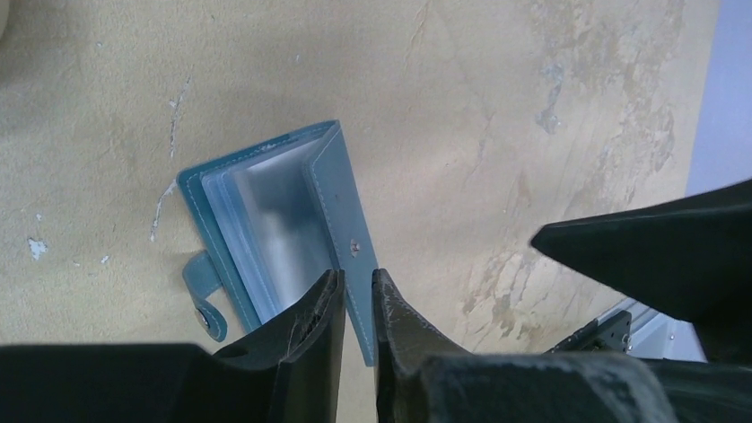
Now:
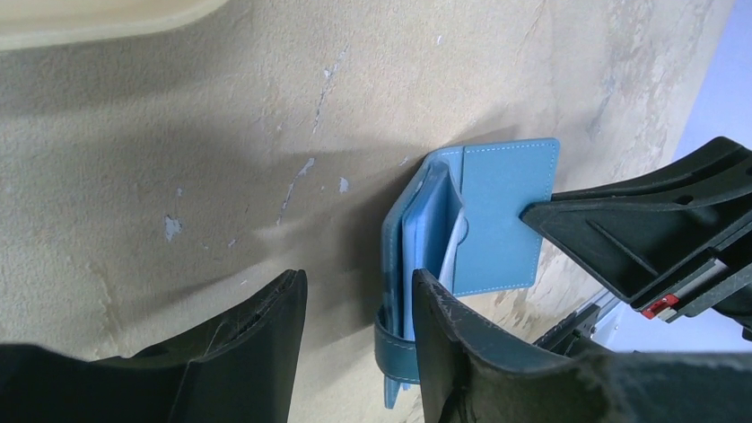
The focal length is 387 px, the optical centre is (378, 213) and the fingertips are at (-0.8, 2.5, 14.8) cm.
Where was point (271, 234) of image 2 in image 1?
[147, 250]
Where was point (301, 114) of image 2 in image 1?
[154, 141]
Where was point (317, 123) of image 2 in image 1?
[173, 148]
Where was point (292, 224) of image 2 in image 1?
[167, 239]
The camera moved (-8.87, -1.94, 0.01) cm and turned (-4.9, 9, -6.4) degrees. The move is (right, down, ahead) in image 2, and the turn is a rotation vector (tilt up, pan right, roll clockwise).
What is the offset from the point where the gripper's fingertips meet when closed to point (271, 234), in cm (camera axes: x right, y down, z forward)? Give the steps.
Match in image 1: (147, 250)
Lens distortion: small
Corrected for the turn = (147, 250) rotated by (4.9, -9, 6.4) degrees = (55, 187)
Disparity in x = 55 − 271 = -216 px
Pixels from centre = 55 − 378 = -323 px
Depth = (focal length × move right − pixels from centre × move ahead) ÷ disparity = (387 × (-8.87) − (-323) × 0.01) ÷ (-216) = (-3432.69 − (-3.23)) ÷ (-216) = -3429.46 ÷ (-216) = 15.9 cm
Right of the camera = (x − centre x) × depth ÷ focal length = (271 − 378) × 15.9 ÷ 387 = -4.4 cm
Down from the camera = (y − centre y) × depth ÷ focal length = (234 − 213) × 15.9 ÷ 387 = 0.9 cm
From the fingertips = (right, down, depth) − fingertips = (-4.4, 0.9, 15.9) − (-0.8, 2.5, 14.8) = (-3.6, -1.6, 1.1) cm
Between the fingers? no
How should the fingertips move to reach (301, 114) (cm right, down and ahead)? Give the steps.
Match in image 1: (154, 141)
Lens distortion: small
Corrected for the turn = (154, 141) rotated by (4.9, -9, 6.4) degrees = (70, 64)
Disparity in x = 70 − 301 = -231 px
Pixels from centre = 70 − 378 = -308 px
Depth = (focal length × move right − pixels from centre × move ahead) ÷ disparity = (387 × (-8.87) − (-308) × 0.01) ÷ (-231) = (-3432.69 − (-3.08)) ÷ (-231) = -3429.61 ÷ (-231) = 14.8 cm
Right of the camera = (x − centre x) × depth ÷ focal length = (301 − 378) × 14.8 ÷ 387 = -2.9 cm
Down from the camera = (y − centre y) × depth ÷ focal length = (114 − 213) × 14.8 ÷ 387 = -3.8 cm
From the fingertips = (right, down, depth) − fingertips = (-2.9, -3.8, 14.8) − (-0.8, 2.5, 14.8) = (-2.1, -6.3, 0.0) cm
Between the fingers? no
